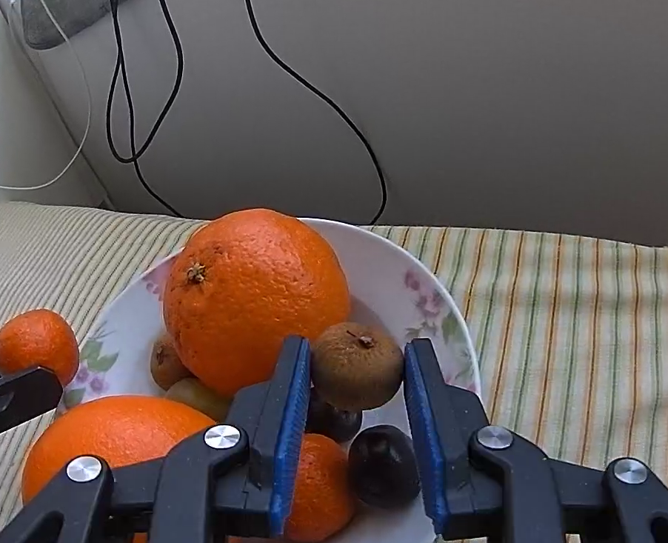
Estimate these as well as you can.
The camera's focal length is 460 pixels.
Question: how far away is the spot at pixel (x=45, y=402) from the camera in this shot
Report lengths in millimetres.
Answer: 144 mm, roughly.

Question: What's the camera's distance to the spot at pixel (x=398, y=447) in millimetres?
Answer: Somewhere near 122 mm.

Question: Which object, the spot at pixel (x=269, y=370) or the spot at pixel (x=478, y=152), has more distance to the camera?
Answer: The spot at pixel (x=478, y=152) is the more distant one.

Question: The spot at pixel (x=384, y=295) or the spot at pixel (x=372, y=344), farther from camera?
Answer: The spot at pixel (x=384, y=295) is further away.

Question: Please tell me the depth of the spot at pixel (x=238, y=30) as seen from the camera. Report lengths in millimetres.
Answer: Looks like 321 mm.

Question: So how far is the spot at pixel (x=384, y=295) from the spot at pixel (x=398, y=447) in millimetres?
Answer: Roughly 71 mm in a straight line.

